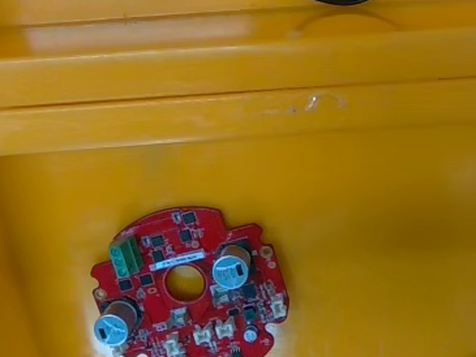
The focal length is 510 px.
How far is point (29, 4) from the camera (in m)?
0.209
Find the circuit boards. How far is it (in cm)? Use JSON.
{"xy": [187, 299], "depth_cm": 25.2}
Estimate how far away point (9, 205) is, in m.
0.238
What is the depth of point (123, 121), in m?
0.160
